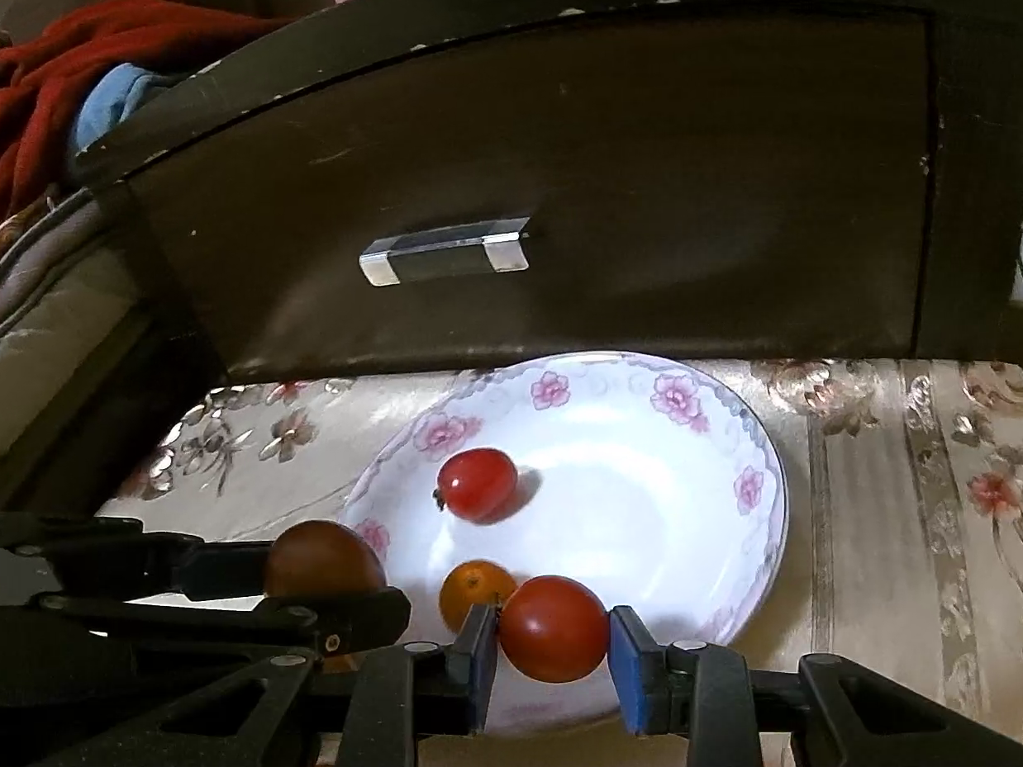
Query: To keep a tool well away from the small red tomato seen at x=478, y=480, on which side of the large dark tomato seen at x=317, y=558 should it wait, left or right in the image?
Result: left
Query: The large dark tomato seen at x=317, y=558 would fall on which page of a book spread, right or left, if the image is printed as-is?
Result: left
